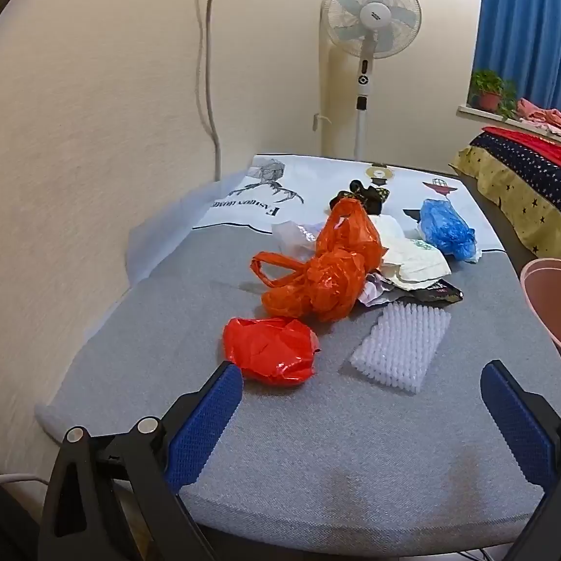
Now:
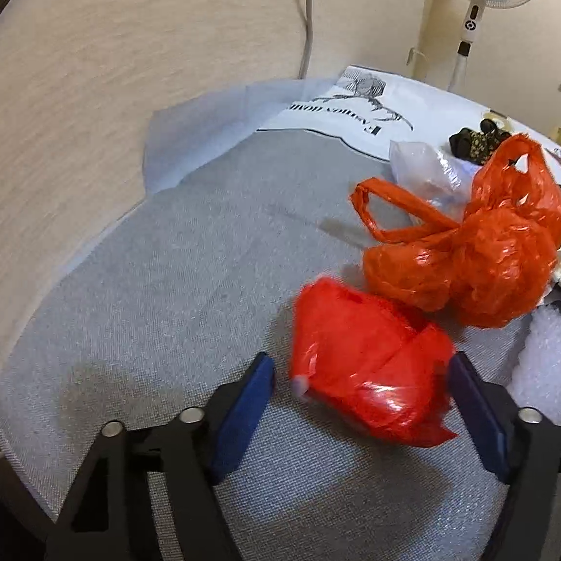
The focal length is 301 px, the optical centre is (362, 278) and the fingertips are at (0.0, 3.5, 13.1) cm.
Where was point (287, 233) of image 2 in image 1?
[221, 295]
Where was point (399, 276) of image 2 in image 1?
[279, 303]
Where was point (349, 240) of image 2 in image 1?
[256, 291]
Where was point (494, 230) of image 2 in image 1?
[316, 265]
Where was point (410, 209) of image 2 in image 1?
[284, 265]
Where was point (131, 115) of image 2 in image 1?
[114, 235]
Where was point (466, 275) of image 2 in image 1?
[307, 293]
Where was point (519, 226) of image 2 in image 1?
[334, 259]
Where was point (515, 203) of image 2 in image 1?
[346, 243]
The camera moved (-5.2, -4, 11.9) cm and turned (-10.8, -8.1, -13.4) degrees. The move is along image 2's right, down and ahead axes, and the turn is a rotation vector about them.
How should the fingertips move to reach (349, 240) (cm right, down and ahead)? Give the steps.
Match in image 1: (256, 291)
Lens distortion: too large to triangulate
Depth by eye ≈ 19.0 cm
Right of the camera = (x − centre x) × depth ÷ focal length = (349 − 362) × 19.0 ÷ 301 = -0.8 cm
Down from the camera = (y − centre y) × depth ÷ focal length = (240 − 278) × 19.0 ÷ 301 = -2.4 cm
From the fingertips = (right, down, depth) − fingertips = (-0.8, -2.4, 19.0) − (0.0, 3.5, 13.1) = (-0.8, -5.9, 5.9) cm
If I closed now, would that point be between the fingertips? no
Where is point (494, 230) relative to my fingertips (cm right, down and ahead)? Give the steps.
Match in image 1: (316, 265)
Lens distortion: too large to triangulate
Depth by eye ≈ 12.3 cm
Right of the camera ≈ 5.8 cm
Down from the camera ≈ -2.1 cm
From the fingertips = (right, down, depth) − fingertips = (5.8, -2.1, 12.3) − (0.0, 3.5, 13.1) = (5.8, -5.6, -0.8) cm
If I closed now, would that point be between the fingertips? no
